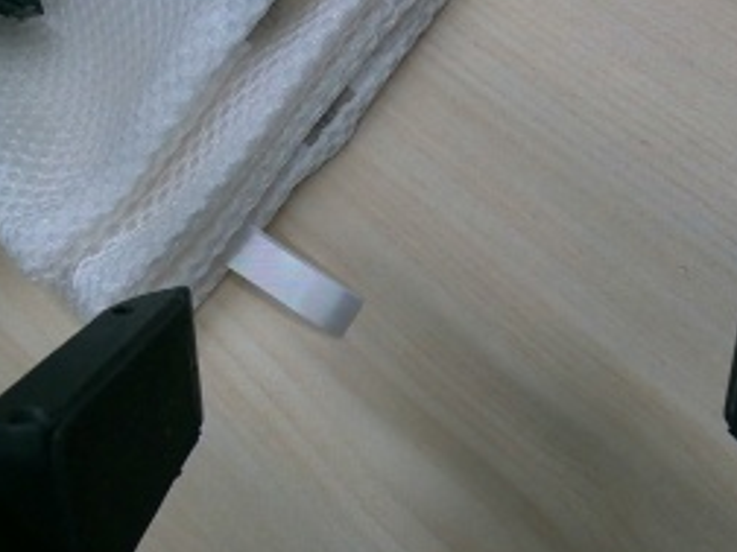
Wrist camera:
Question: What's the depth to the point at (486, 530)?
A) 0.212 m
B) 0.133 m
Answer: B)

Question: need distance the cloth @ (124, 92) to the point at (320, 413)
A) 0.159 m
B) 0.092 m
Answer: B)

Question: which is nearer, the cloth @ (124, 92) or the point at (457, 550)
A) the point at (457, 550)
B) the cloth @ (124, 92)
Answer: A)

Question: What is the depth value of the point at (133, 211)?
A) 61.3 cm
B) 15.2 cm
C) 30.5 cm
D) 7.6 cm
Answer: B)

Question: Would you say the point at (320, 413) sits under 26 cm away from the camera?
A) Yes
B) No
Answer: A)

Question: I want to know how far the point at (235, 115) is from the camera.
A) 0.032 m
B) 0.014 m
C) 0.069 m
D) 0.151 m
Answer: D)

